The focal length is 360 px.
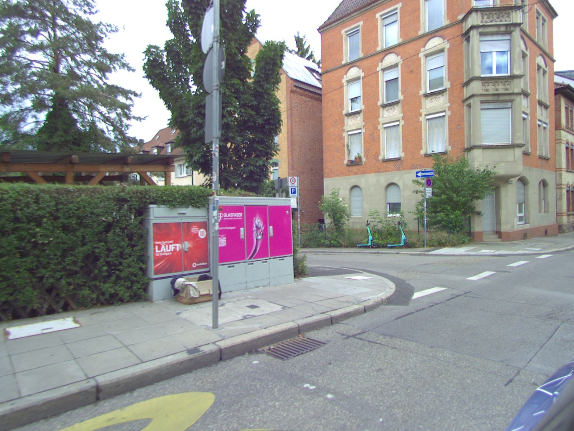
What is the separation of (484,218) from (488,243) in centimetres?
239

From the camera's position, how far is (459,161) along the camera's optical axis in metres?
16.7

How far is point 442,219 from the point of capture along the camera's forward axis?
17.4 m

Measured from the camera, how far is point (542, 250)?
14253 millimetres

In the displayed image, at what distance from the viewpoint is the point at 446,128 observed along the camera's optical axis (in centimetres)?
1950

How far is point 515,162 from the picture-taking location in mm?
17722

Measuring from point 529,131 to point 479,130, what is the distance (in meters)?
5.33

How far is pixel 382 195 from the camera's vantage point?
22.0 m

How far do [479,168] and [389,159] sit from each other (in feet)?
16.6

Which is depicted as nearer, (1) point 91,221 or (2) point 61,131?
(1) point 91,221

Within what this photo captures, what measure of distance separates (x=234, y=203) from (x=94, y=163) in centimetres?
264

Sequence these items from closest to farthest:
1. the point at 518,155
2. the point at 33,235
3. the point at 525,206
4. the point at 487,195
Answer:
1. the point at 33,235
2. the point at 518,155
3. the point at 487,195
4. the point at 525,206

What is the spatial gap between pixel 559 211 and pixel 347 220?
13914 millimetres

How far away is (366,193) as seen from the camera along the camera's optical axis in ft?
74.5

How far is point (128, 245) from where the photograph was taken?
19.7ft

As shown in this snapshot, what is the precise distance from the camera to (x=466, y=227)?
17.5 meters

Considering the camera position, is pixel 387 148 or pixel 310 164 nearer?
pixel 387 148

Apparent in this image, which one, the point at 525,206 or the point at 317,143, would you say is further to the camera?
the point at 317,143

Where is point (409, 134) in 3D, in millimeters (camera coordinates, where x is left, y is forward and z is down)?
(-6908, 20615, -4422)

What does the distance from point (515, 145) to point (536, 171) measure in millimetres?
4703

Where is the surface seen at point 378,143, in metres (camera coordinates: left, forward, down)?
(-5.50, 21.97, -4.18)

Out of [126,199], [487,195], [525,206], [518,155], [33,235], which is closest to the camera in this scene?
[33,235]

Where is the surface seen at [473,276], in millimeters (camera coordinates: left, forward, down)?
(-4485, 8977, 1407)
